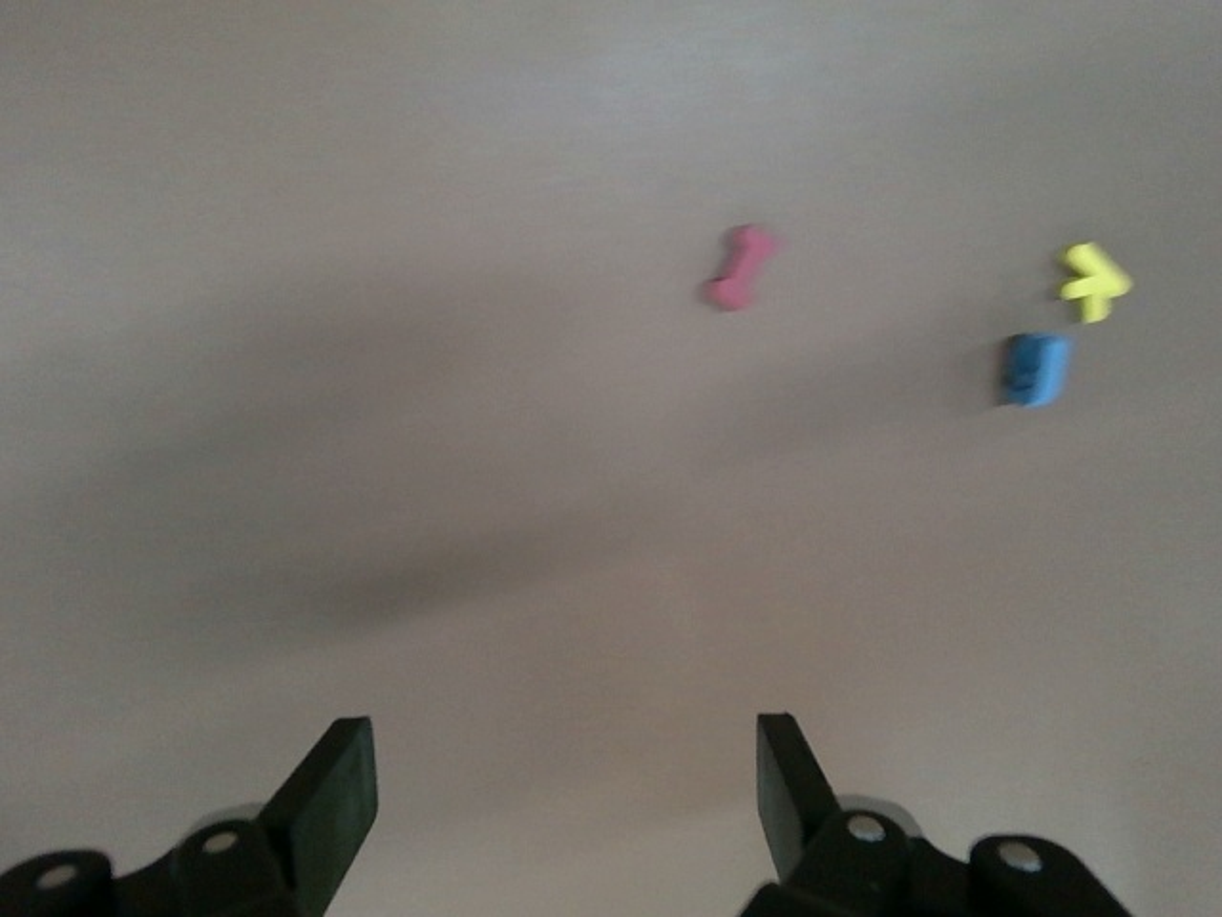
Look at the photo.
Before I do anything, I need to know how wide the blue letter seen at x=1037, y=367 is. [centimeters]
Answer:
2.8
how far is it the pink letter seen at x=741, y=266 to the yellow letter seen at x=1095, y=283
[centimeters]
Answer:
16.5
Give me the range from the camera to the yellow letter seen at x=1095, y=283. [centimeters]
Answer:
32.9
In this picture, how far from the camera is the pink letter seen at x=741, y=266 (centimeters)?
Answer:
30.4
